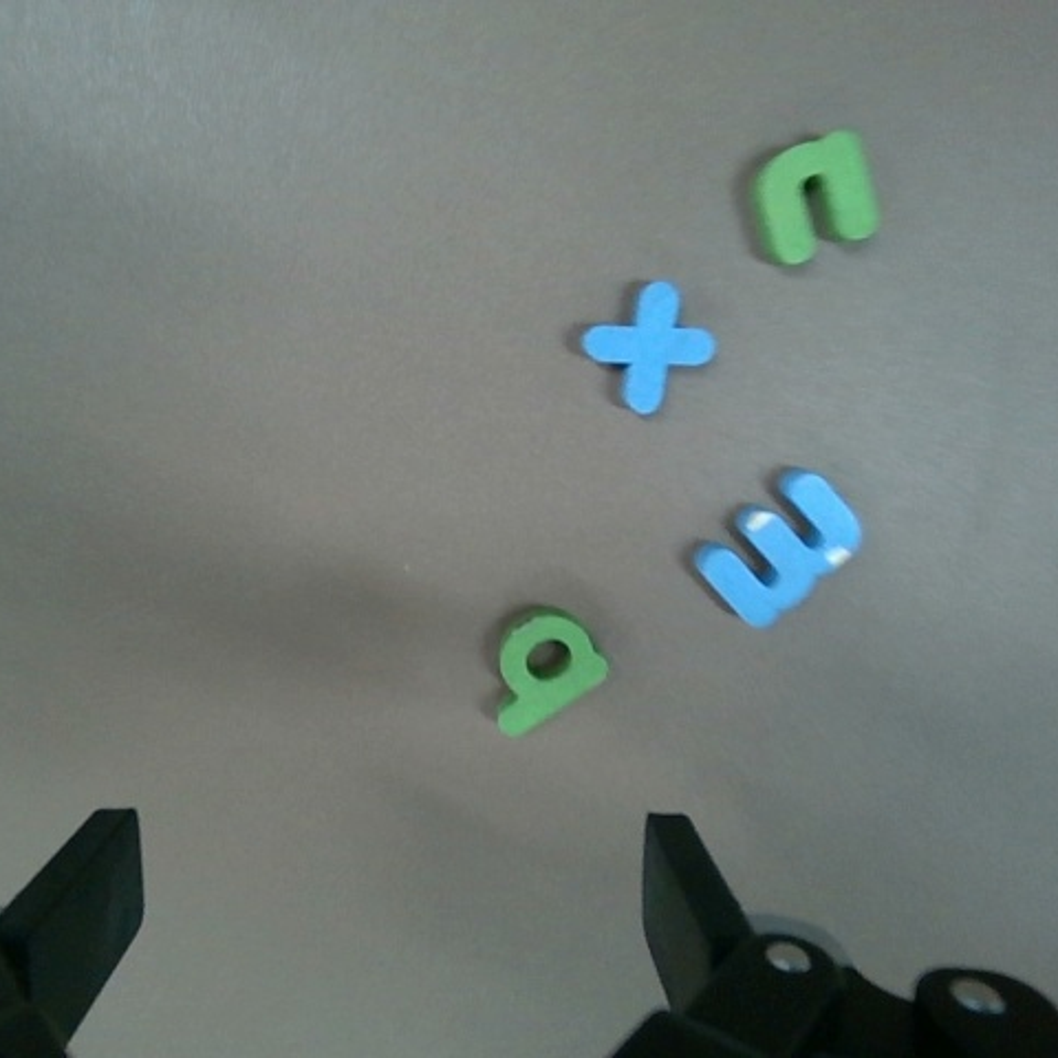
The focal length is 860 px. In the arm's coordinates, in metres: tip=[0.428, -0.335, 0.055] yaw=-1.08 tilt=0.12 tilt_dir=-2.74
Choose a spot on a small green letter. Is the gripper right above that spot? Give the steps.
Small green letter: pixel (543, 693)
Spot straight below the gripper: (409, 723)
Offset right in the picture ≈ 0.035 m
Offset up in the picture ≈ 0.011 m
Picture right, in the arm's axes = (cos(yaw), sin(yaw)) = (cos(-1.08), sin(-1.08)) = (0.471, -0.882)
Picture up, in the arm's axes = (-sin(yaw), cos(yaw)) = (0.882, 0.471)
Move = offset right * picture right + offset up * picture up = 0.035 * (0.471, -0.882) + 0.011 * (0.882, 0.471) = (0.026, -0.026) m
Target = tip + move = (0.428, -0.335) + (0.026, -0.026) = (0.454, -0.361) m
Distance to move = sqrt(0.026^2 + (-0.026)^2) = 0.037 m
Lined up (within 0.02 m)? 0.037 >= 0.02, so no
